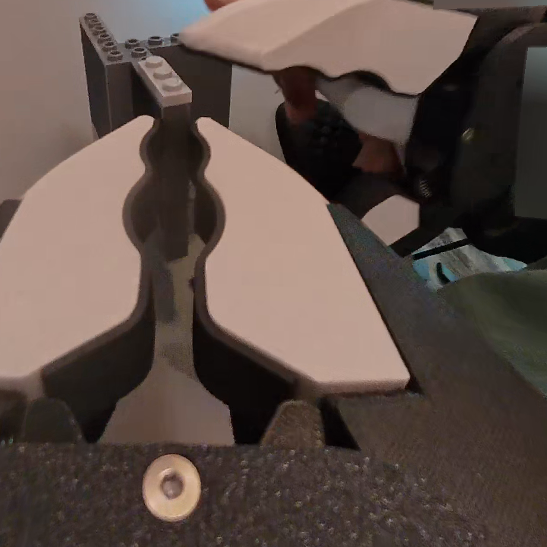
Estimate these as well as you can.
Query: Need the farther of the surface at (70, 309) and the thin dark grey Lego wall seen at (152, 81) from the camera.
Result: The thin dark grey Lego wall seen at (152, 81)
Query: So how far away from us is the surface at (227, 234) in this picture?
Result: ~3.4 inches
Query: Is the surface at (45, 35) located more distant from the camera compared to the surface at (114, 324)?
Result: Yes
Query: Measure how far the surface at (163, 502) and the thin dark grey Lego wall seen at (152, 81) are from each other.
Result: ~4.0 inches
Query: I'm wondering how far the surface at (45, 35) is from the surface at (114, 324).
Result: ~7.7 inches
Query: How distant is the surface at (70, 309) from the surface at (158, 531)?
Result: ~1.3 inches
Query: How far would I have to move to get from the surface at (227, 234) to the surface at (487, 28) in a straight line?
Result: ~4.8 inches
